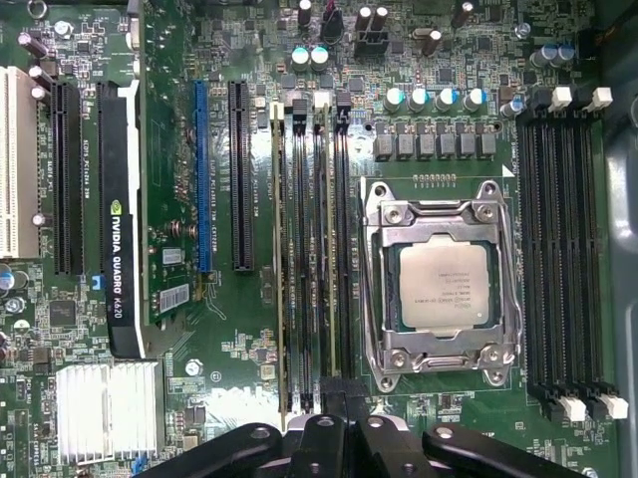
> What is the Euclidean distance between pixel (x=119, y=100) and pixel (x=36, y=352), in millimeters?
Around 134 mm.
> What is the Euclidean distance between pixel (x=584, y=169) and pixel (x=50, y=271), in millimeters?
Around 268 mm.
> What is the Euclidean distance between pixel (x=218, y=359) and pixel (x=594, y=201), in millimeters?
Around 203 mm.
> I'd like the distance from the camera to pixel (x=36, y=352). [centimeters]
Around 18.4 cm.
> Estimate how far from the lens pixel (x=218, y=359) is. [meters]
Around 0.190 m.
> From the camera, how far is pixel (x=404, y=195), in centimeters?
Around 19.6 cm.
